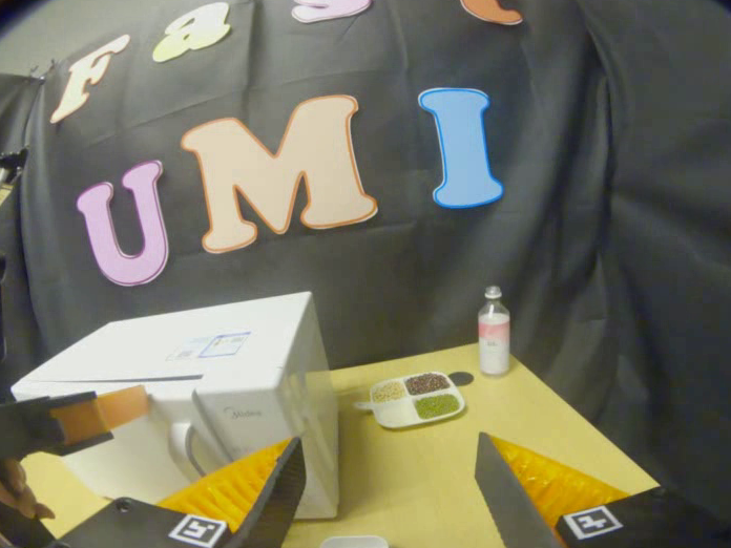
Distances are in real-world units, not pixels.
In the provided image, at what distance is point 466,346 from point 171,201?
2.452 ft

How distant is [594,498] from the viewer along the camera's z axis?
0.06 meters

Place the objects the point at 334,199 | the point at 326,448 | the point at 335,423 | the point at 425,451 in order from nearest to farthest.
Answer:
the point at 326,448 < the point at 425,451 < the point at 335,423 < the point at 334,199

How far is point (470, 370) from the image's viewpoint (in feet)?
2.07

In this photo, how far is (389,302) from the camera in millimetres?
701

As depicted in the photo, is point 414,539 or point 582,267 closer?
point 414,539

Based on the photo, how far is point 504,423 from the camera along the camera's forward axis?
1.470ft

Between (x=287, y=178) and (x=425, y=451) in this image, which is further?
(x=287, y=178)

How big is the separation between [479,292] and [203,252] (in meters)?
0.59

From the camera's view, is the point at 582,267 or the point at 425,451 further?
the point at 582,267

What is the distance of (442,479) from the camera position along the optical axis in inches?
14.17

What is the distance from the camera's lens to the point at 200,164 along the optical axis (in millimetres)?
598

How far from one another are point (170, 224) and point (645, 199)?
3.466 feet

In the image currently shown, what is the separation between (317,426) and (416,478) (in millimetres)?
172

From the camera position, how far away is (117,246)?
2.110 feet

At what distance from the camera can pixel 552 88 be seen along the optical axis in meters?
0.58

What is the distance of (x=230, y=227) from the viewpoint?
635 millimetres

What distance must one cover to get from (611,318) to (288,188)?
85.4 centimetres

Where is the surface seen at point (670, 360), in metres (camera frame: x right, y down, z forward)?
(0.730, 0.212, 0.535)

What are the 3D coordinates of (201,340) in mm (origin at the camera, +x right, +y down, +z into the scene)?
(-196, 85, 362)

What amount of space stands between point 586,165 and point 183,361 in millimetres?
879

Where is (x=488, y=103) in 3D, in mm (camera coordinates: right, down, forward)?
(250, -416, 597)

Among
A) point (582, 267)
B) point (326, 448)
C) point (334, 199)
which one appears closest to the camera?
point (326, 448)
